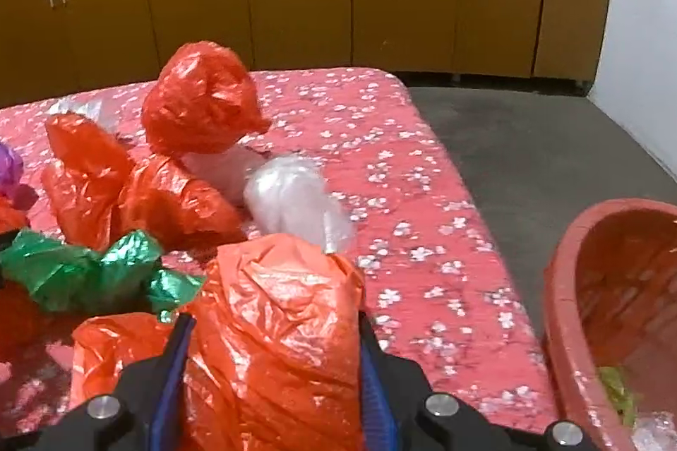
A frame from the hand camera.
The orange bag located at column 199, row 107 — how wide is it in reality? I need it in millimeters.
~70 mm.
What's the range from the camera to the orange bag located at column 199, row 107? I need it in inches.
~9.2 in.
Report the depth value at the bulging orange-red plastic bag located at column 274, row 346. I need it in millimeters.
~99 mm.
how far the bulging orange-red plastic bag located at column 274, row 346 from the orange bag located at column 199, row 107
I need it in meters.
~0.168 m.
